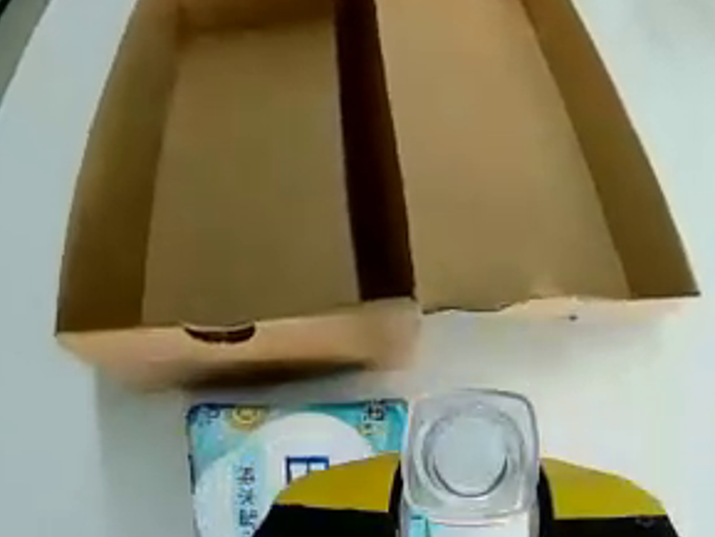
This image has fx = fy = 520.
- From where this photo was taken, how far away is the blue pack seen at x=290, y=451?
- 7.7 in
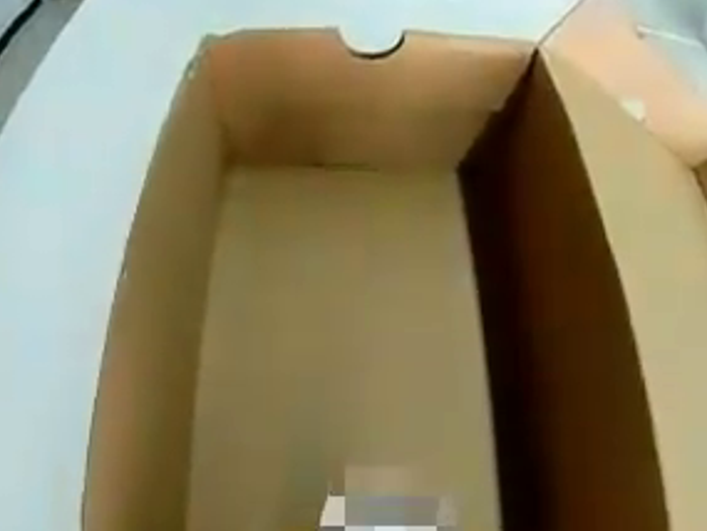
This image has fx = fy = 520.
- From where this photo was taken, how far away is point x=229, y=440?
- 8.1 in
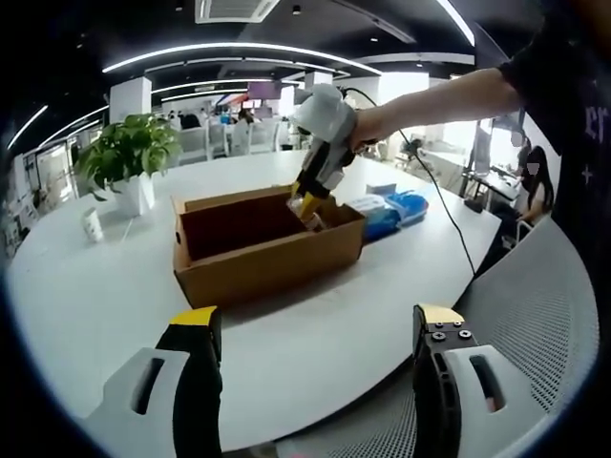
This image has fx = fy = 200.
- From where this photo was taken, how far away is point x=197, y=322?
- 3.3 in
